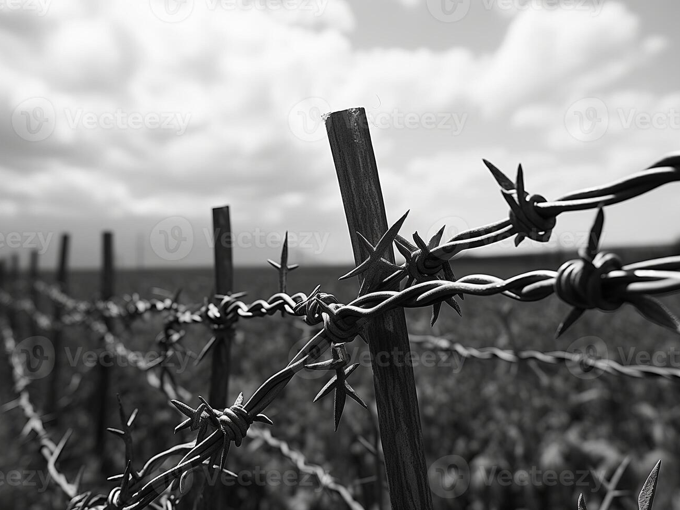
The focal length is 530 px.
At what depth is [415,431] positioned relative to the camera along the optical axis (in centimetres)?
105

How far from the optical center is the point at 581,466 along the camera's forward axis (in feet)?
14.4

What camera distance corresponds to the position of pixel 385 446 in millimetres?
1058

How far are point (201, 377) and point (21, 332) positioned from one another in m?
5.80

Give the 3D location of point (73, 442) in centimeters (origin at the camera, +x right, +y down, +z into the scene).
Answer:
(-273, 191, 542)

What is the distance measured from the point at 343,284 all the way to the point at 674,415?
9.48 metres

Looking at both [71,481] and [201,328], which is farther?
[201,328]

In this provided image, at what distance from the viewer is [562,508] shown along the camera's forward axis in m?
3.91

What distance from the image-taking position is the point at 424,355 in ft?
15.5

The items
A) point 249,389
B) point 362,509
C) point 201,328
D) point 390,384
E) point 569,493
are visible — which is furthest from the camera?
point 201,328

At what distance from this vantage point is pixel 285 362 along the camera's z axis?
21.6ft

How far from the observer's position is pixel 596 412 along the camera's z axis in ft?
17.8

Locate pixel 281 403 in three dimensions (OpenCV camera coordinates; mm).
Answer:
(-586, 1495, 5311)

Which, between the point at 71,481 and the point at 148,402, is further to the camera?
the point at 148,402

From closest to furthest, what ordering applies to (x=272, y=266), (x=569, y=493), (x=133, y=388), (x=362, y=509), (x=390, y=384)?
(x=390, y=384), (x=272, y=266), (x=362, y=509), (x=569, y=493), (x=133, y=388)

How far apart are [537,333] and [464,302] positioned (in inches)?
170

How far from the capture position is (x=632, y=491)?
13.0 ft

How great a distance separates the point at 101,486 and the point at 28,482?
1.97 feet

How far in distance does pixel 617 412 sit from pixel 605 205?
5.67 m

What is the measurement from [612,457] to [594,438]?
569 millimetres

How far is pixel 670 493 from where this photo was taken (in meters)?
3.71

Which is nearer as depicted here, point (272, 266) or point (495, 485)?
point (272, 266)

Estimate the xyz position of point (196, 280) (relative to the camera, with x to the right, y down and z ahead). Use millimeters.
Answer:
(-5075, 914, 18699)
